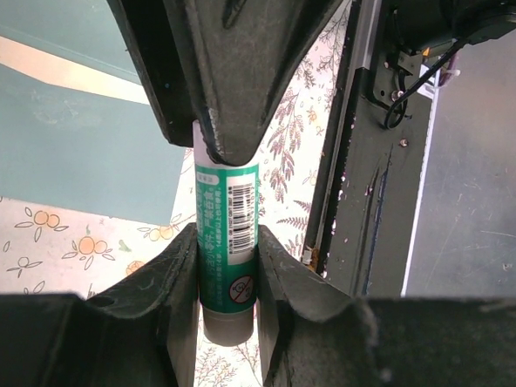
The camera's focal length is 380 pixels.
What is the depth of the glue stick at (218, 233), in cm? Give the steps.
True size ≈ 1.8 cm
Opposite edges: (198, 234), (257, 232)
Apparent size = √((257 − 198)² + (234 − 232)²) = 59 px
Depth = focal length × true size / apparent size = 380 × 1.8 / 59 = 11.6 cm
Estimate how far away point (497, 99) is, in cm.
52.5
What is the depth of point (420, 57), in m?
0.43
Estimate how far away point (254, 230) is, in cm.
11.6
